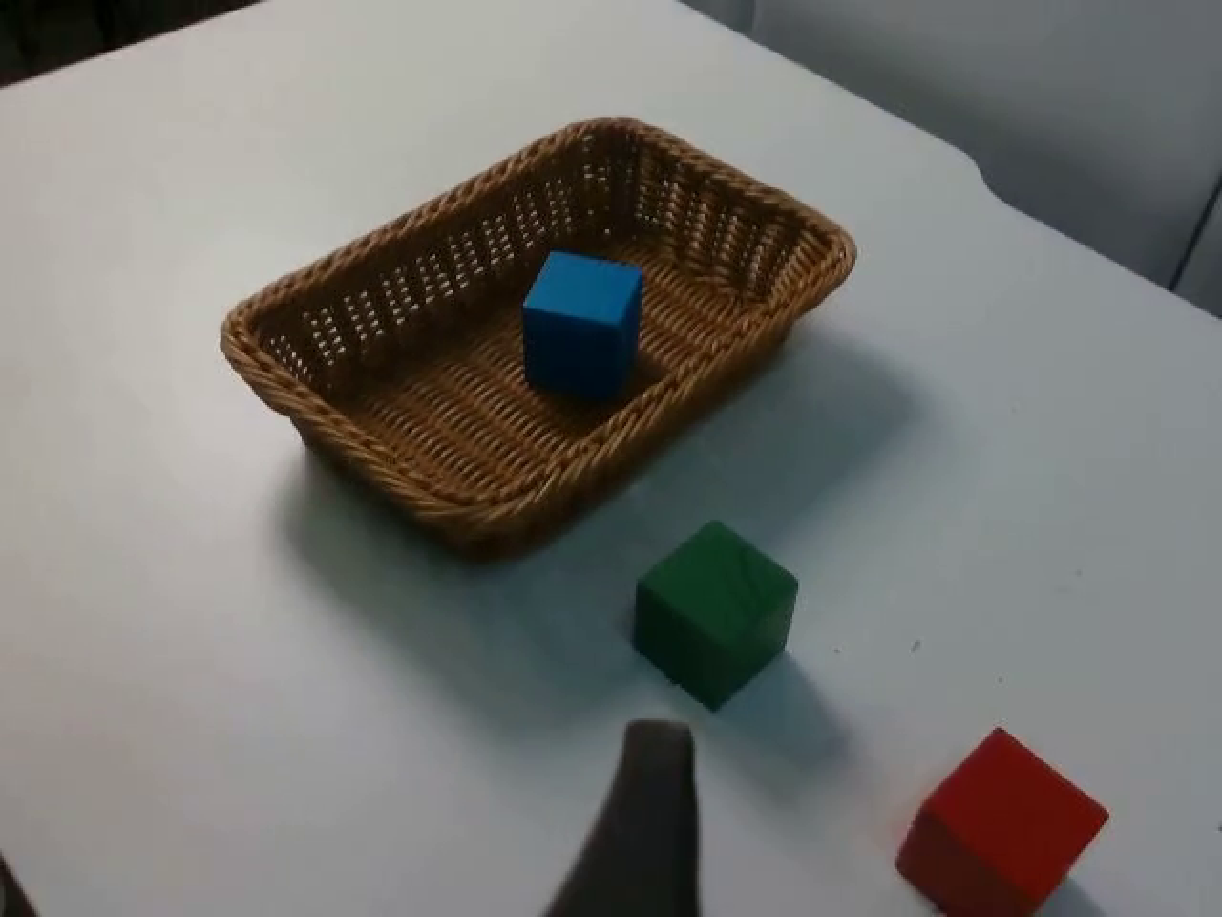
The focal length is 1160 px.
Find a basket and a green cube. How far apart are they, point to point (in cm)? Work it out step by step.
Basket: pixel (365, 449), depth: about 50.4 cm
Green cube: pixel (716, 612), depth: about 47.8 cm
Difference in the image plane: about 16.4 cm
Depth difference = 50.4 - 47.8 = 2.6 cm
Straight-line distance = sqrt(difference in the image plane^2 + depth difference^2) = sqrt(16.4^2 + 2.6^2) = 16.6 cm
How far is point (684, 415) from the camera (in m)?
0.60
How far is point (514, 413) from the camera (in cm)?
61.0
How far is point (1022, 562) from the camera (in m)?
0.57
